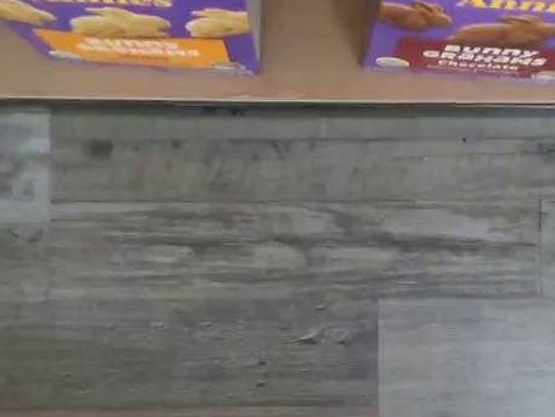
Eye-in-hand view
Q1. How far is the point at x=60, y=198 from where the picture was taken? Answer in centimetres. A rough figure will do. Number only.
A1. 57

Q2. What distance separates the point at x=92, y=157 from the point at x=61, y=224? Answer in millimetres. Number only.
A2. 55

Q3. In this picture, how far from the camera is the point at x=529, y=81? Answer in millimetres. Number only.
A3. 480

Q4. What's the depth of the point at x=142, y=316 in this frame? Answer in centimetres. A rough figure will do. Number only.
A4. 56

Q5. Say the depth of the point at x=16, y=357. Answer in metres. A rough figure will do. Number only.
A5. 0.56

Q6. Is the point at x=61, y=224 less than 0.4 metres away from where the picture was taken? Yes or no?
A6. No

